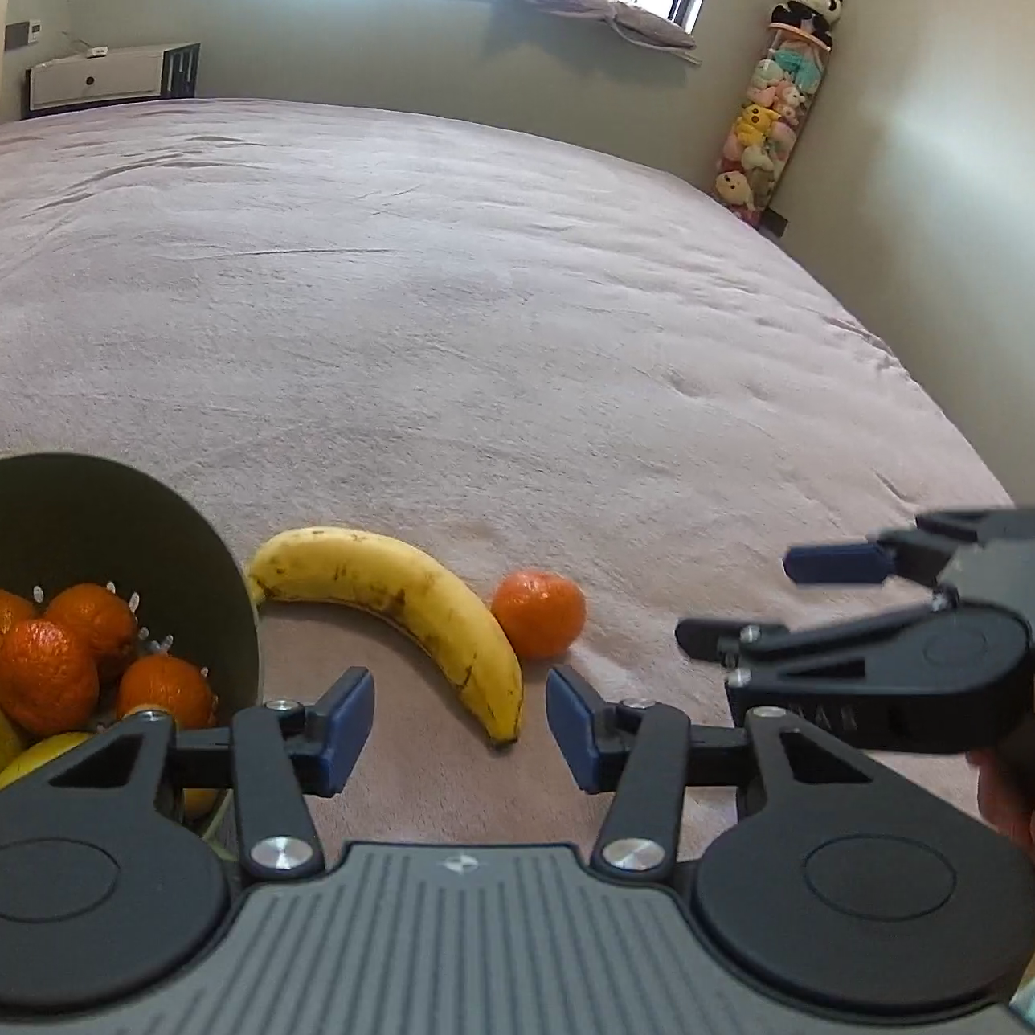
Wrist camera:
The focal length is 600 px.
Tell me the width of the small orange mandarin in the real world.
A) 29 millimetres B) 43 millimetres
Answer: B) 43 millimetres
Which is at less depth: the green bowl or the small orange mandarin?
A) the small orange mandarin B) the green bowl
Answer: B) the green bowl
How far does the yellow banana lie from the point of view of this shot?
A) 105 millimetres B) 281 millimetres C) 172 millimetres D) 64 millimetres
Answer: B) 281 millimetres
